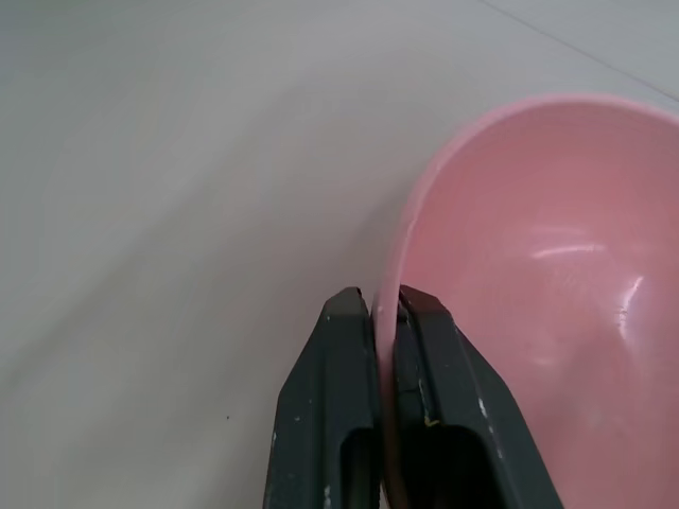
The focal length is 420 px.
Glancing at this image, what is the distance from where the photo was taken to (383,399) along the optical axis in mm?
68

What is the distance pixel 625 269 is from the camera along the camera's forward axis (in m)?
0.137

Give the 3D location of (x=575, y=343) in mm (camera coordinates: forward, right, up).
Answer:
(127, 74, -27)

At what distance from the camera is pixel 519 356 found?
12.3 centimetres

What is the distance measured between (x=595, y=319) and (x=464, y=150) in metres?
0.085

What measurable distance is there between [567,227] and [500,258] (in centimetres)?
2.4

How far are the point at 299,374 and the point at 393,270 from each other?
1.03 inches

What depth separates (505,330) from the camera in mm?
124

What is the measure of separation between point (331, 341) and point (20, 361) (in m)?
0.096

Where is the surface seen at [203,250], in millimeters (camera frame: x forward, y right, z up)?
(135, -42, 1)

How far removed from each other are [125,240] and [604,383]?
0.156 m

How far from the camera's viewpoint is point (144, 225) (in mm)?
138

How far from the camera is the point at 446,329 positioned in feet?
0.233

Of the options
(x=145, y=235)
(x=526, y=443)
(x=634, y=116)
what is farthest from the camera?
(x=145, y=235)

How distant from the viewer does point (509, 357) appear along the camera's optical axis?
122 millimetres

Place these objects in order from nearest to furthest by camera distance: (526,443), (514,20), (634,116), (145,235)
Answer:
(526,443), (634,116), (145,235), (514,20)

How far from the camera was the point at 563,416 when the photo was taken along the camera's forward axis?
0.402 feet

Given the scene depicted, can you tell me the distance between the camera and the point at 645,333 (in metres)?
0.133

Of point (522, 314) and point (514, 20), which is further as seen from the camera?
point (514, 20)

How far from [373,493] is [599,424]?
0.328 ft

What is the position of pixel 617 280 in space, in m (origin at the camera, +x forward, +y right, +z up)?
(0.137, 0.094, -0.009)

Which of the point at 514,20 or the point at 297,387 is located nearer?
the point at 297,387

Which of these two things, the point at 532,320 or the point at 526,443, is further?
the point at 532,320
